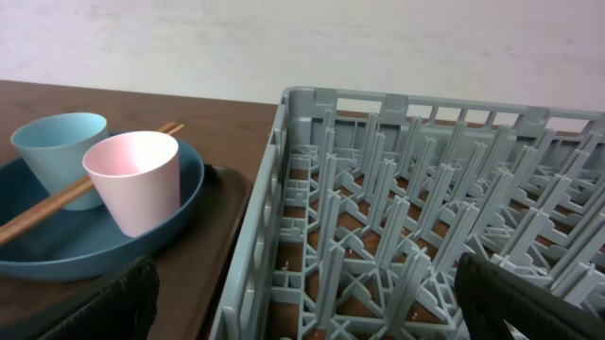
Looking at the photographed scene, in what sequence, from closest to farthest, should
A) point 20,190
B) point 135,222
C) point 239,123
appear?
point 135,222 < point 20,190 < point 239,123

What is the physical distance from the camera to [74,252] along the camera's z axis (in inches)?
10.84

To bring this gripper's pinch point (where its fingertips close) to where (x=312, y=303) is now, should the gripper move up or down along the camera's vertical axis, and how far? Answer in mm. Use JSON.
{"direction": "down", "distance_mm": 72}

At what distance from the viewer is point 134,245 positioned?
0.794 feet

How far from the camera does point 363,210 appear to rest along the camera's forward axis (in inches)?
13.97

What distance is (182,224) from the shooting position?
0.285m

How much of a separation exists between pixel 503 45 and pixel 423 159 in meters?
0.339

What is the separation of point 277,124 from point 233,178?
0.360ft

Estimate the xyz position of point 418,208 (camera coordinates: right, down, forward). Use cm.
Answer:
(13.8, 4.6, 35.7)

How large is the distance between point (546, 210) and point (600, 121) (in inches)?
8.55

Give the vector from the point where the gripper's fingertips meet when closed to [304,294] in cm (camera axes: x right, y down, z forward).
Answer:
(0.4, 6.6, 15.1)

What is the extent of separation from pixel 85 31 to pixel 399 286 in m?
0.668

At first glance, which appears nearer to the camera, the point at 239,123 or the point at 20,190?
the point at 20,190

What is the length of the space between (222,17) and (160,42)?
129 millimetres

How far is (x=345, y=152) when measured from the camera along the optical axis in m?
0.428

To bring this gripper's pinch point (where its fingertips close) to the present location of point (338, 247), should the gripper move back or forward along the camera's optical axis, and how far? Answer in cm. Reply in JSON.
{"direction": "forward", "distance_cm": 9.2}

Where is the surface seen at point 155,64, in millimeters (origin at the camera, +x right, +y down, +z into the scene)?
(-276, -199, 583)

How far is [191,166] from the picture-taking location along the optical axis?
34.4 cm

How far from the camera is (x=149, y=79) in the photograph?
0.601 m

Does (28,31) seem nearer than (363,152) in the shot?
No

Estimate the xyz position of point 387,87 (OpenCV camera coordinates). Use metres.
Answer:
(0.163, -0.152, 0.572)

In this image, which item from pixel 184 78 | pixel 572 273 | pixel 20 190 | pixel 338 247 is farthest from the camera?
pixel 184 78

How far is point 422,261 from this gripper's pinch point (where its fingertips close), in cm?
12.0

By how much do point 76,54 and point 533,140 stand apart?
0.783 m

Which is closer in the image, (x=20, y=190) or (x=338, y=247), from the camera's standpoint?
(x=338, y=247)

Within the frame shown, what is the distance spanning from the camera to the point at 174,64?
580mm

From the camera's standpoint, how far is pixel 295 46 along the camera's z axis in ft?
1.789
